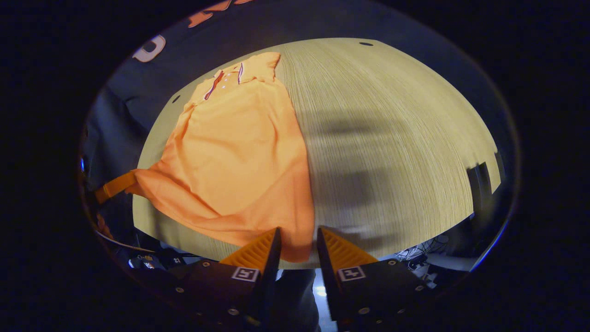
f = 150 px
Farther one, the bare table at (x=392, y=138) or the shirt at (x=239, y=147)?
shirt
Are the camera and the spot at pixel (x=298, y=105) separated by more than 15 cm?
yes
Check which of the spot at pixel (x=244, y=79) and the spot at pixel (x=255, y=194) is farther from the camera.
spot at pixel (x=244, y=79)
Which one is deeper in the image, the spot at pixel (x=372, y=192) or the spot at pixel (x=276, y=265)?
spot at pixel (x=372, y=192)
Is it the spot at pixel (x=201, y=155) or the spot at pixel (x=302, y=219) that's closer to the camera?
spot at pixel (x=302, y=219)
